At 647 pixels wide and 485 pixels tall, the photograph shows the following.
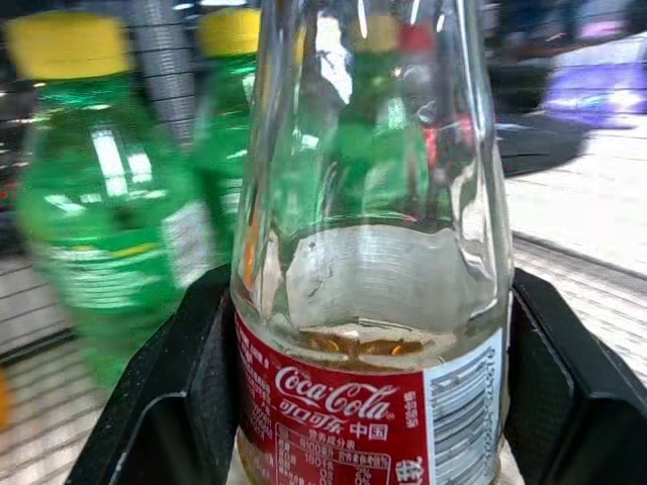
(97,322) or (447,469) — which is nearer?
(447,469)

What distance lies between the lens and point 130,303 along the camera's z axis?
0.431ft

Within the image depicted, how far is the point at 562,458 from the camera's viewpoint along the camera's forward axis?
0.061 m

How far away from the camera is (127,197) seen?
12.0 centimetres

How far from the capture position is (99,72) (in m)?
0.115

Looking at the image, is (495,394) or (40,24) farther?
(40,24)

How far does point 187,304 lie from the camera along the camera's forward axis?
0.074 metres

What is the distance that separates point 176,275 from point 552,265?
0.736 ft

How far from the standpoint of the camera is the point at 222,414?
7.0 centimetres

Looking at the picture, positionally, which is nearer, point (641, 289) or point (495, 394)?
point (495, 394)

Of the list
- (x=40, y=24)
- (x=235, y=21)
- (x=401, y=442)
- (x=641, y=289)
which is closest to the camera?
(x=401, y=442)

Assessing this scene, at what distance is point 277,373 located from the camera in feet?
0.208

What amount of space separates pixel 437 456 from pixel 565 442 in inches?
0.77

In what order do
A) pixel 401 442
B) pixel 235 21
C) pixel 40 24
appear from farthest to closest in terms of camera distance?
1. pixel 235 21
2. pixel 40 24
3. pixel 401 442

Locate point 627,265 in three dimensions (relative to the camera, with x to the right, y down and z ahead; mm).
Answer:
(184, 14, 239)

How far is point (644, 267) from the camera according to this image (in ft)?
0.770

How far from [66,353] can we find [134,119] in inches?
5.78

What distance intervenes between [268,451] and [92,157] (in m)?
0.100

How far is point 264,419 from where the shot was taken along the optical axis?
0.068 metres

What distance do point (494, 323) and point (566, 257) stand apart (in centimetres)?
23.0

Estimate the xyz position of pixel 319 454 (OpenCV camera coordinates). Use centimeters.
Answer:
(-0.1, 3.4, 6.3)

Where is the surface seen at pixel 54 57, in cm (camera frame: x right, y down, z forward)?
(-7.6, -5.2, 11.0)

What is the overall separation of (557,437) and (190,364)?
5.8 centimetres
